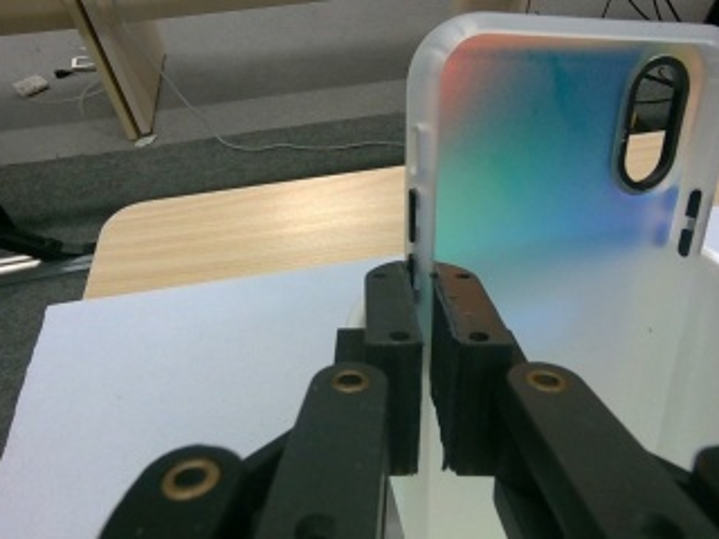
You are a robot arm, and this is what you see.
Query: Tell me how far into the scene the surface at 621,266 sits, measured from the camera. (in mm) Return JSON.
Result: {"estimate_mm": 127}
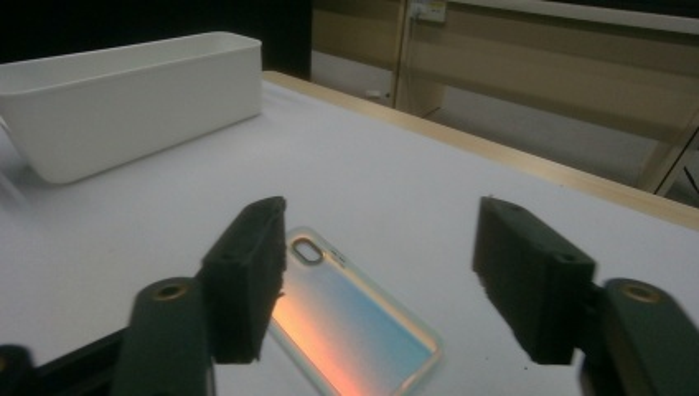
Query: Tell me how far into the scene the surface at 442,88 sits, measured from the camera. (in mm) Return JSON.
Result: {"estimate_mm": 2318}
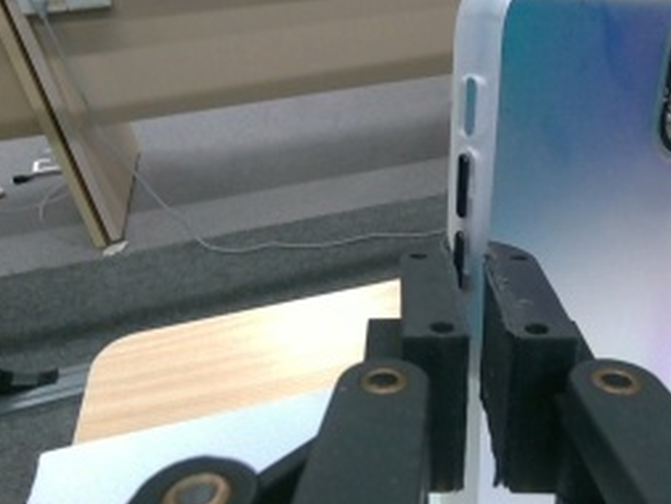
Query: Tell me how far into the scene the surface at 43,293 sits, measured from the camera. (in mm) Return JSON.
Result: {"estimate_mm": 1535}
